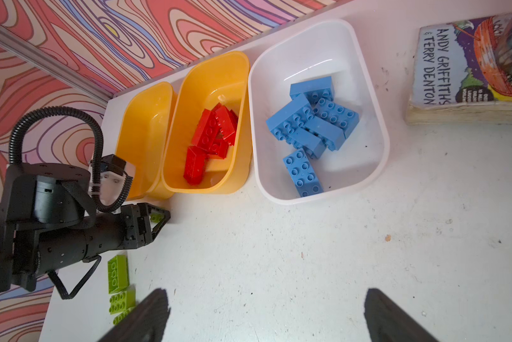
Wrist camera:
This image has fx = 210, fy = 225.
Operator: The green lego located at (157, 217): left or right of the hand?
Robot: left
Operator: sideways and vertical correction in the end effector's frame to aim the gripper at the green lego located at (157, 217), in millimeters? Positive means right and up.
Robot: -201, -162
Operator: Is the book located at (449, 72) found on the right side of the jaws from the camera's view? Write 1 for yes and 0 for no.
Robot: 1
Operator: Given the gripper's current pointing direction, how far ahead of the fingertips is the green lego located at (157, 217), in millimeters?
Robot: 278
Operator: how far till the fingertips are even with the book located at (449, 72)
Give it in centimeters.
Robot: 21.6
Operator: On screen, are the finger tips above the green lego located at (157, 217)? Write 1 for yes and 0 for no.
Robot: 0
